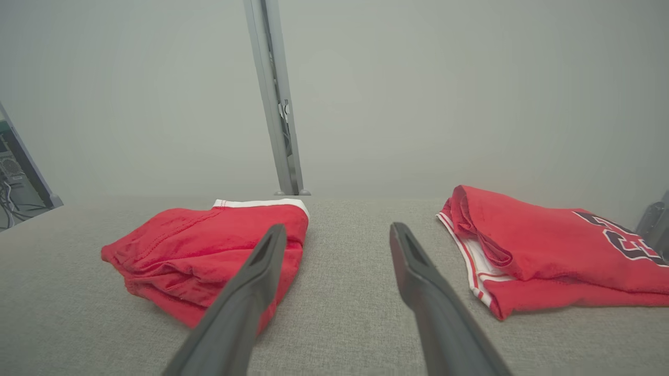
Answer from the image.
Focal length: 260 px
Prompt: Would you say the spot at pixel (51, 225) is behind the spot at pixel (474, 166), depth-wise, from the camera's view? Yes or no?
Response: no

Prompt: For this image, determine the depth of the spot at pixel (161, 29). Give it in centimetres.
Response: approx. 64.3 cm

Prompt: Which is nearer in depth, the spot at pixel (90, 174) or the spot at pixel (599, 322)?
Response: the spot at pixel (599, 322)

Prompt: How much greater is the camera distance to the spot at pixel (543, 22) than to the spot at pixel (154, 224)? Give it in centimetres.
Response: approx. 26.3 cm

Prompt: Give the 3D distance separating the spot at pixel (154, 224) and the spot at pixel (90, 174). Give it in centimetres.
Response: approx. 98.2 cm

